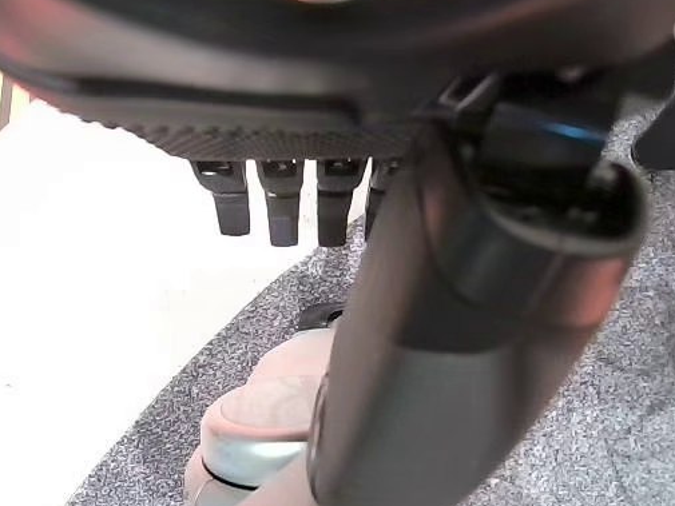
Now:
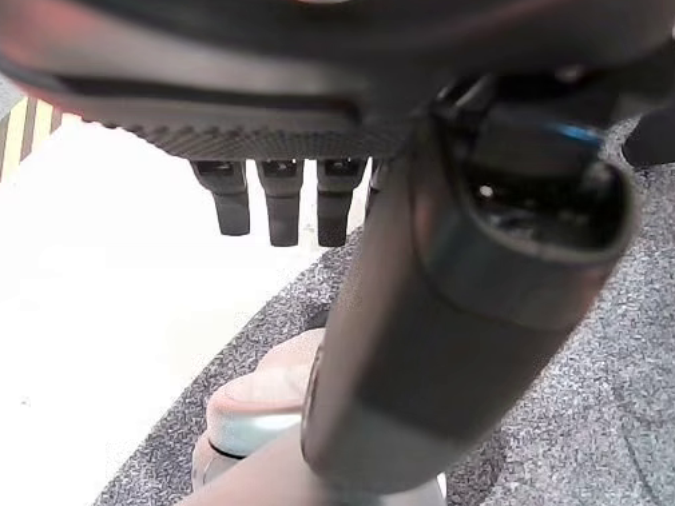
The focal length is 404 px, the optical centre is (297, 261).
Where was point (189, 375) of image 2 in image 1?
[177, 365]
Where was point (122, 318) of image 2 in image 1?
[108, 304]
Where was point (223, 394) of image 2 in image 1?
[219, 413]
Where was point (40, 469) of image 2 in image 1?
[26, 451]
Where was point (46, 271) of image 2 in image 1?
[27, 252]
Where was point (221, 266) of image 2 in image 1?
[211, 254]
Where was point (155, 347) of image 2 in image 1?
[143, 335]
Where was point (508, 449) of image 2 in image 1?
hidden
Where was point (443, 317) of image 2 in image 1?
on the gripper
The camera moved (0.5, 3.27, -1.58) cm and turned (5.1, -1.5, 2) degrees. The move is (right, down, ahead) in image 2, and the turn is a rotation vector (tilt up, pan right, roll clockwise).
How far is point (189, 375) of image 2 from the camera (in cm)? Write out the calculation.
Match in image 1: (177, 365)
Lens distortion: small
Corrected for the turn = (177, 365) rotated by (-5.1, 1.5, -2) degrees = (190, 407)
Parallax in y = 407 - 375 = 32 px
Pixels from centre = 407 - 261 = 146 px
Depth = (focal length * move down - pixels from centre * move ahead) / parallax = (404 * 3.27 - 146 * (-1.58)) / 32 = (1321.08 - (-230.68)) / 32 = 1551.76 / 32 = 48.5 cm
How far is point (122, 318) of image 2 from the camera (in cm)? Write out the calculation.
Match in image 1: (108, 304)
Lens distortion: small
Corrected for the turn = (108, 304) rotated by (-5.1, 1.5, -2) degrees = (120, 347)
Parallax in y = 347 - 318 = 29 px
Pixels from centre = 347 - 261 = 86 px
Depth = (focal length * move down - pixels from centre * move ahead) / parallax = (404 * 3.27 - 86 * (-1.58)) / 29 = (1321.08 - (-135.88)) / 29 = 1456.96 / 29 = 50.2 cm
